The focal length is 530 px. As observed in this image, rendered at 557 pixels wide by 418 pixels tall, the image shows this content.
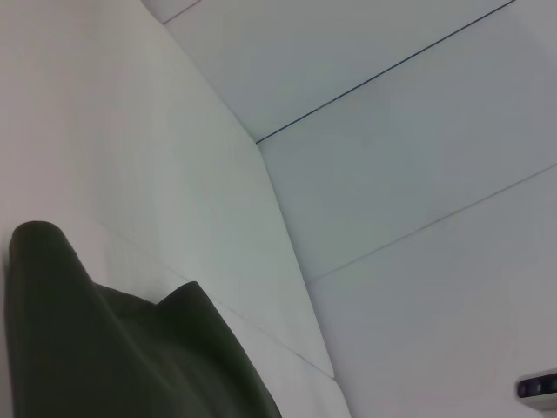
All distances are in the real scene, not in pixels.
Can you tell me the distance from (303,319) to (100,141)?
50.3cm

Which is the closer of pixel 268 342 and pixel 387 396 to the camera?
pixel 268 342

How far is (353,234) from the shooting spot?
1.02 m

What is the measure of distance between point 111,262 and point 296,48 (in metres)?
0.74

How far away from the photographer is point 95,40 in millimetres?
619

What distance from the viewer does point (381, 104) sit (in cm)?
111.7

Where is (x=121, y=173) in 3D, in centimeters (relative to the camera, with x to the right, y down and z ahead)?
(-14.7, -3.8, 51.7)

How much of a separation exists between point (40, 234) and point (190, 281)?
180 mm

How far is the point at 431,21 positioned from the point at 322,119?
0.29m

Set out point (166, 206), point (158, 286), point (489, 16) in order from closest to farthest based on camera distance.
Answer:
point (158, 286), point (166, 206), point (489, 16)

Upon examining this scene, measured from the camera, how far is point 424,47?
1105mm

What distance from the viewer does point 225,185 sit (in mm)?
839

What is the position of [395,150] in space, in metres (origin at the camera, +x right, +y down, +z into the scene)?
(0.243, -0.124, 1.053)

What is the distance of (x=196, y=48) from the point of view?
3.255 feet

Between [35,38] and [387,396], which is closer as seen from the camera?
[35,38]

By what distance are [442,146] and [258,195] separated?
1.177ft

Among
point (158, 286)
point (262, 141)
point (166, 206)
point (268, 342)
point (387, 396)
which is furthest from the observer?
point (262, 141)

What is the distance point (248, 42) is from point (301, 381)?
2.057 ft

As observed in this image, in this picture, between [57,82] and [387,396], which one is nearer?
[57,82]

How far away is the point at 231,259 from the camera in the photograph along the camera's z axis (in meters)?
0.70

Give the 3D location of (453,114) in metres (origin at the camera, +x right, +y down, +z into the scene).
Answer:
(0.347, -0.188, 1.022)

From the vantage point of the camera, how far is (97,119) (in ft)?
1.73

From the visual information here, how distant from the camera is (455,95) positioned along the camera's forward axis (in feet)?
3.41
